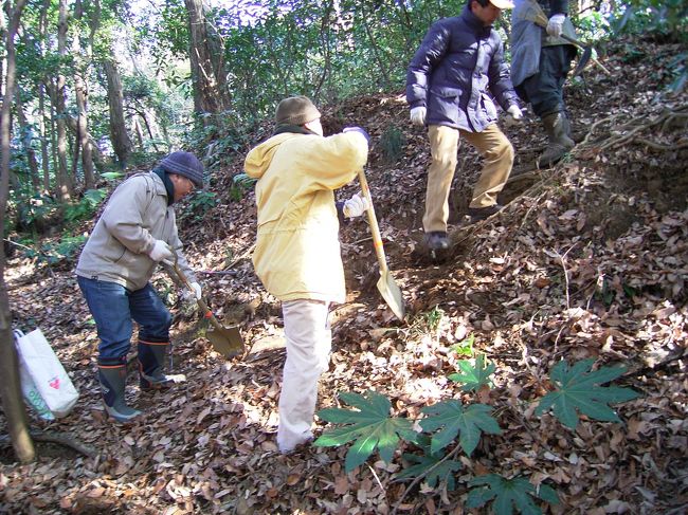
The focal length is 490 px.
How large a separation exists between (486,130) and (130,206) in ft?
10.1

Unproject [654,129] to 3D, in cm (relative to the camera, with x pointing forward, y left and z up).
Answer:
(434, -274, 113)

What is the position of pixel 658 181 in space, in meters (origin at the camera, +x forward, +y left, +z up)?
(4.05, -2.60, 0.63)

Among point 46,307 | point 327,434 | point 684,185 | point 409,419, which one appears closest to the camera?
point 327,434

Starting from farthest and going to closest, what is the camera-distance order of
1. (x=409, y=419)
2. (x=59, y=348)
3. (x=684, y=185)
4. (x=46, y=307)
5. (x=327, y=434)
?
1. (x=46, y=307)
2. (x=59, y=348)
3. (x=684, y=185)
4. (x=409, y=419)
5. (x=327, y=434)

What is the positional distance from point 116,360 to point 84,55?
11.1 metres

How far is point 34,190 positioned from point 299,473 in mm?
11467

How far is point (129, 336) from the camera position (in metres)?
4.04

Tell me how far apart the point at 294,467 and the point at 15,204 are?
10.4 m

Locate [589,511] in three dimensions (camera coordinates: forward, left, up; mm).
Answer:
(2354, -1175, -1218)

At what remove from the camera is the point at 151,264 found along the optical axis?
4.14 meters

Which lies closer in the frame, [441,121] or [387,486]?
[387,486]

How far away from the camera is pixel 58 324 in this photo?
21.4 feet

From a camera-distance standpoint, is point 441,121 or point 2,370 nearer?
point 2,370

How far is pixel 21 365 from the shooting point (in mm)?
3629

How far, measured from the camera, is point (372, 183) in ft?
21.0

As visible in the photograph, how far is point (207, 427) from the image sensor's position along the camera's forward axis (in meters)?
3.87

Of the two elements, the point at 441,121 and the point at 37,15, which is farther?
the point at 37,15

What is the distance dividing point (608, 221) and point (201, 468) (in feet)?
12.0

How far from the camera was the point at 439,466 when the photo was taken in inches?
105

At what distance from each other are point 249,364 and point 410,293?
162 centimetres

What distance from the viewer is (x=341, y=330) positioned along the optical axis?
434 cm

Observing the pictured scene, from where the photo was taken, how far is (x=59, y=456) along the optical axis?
3.82 metres
